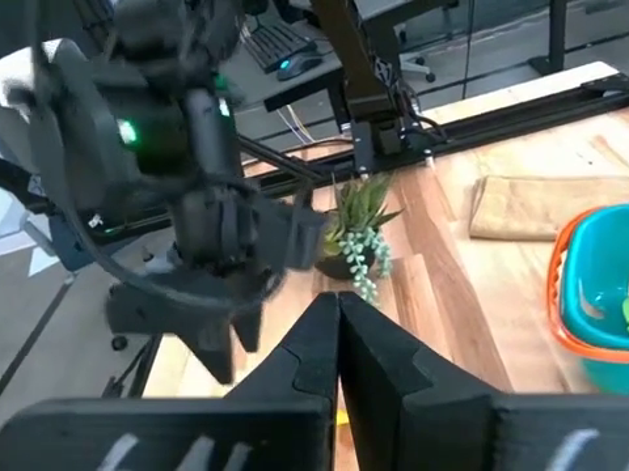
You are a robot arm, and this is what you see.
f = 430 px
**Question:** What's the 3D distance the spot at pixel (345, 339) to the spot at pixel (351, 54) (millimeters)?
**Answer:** Somewhere around 561 millimeters.

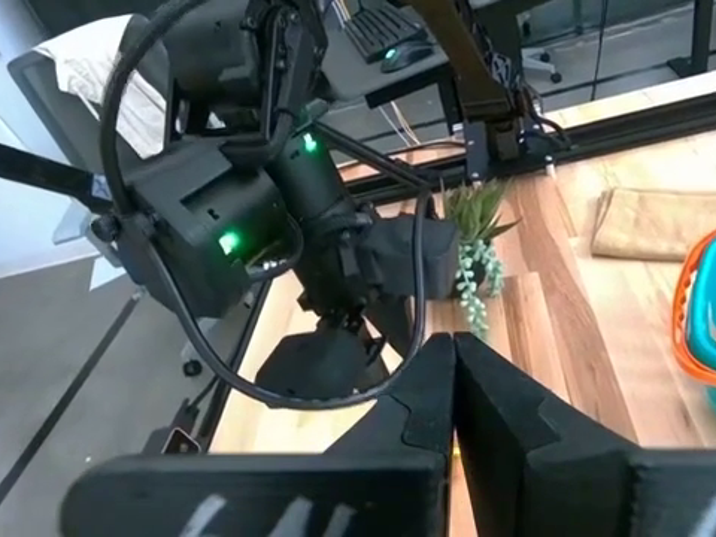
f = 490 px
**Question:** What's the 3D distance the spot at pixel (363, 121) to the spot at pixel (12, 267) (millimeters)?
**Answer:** Somewhere around 2553 millimeters.

